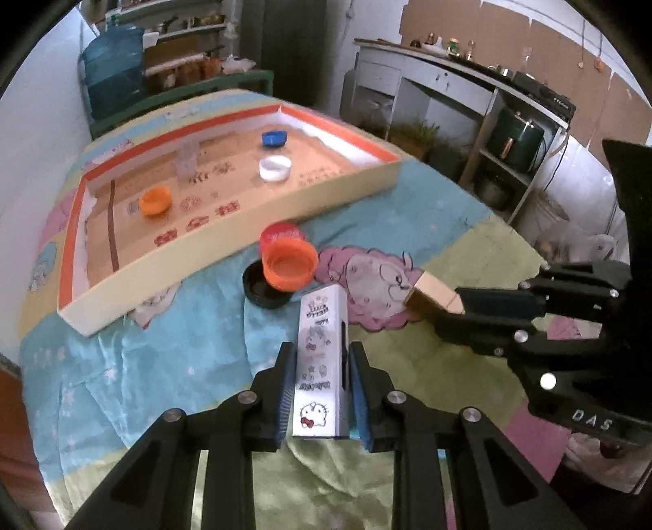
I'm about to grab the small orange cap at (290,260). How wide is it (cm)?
3.0 cm
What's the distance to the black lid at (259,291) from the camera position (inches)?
5.4 in
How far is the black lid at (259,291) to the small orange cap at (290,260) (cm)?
2.5 cm
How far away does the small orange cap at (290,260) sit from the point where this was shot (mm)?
141 mm
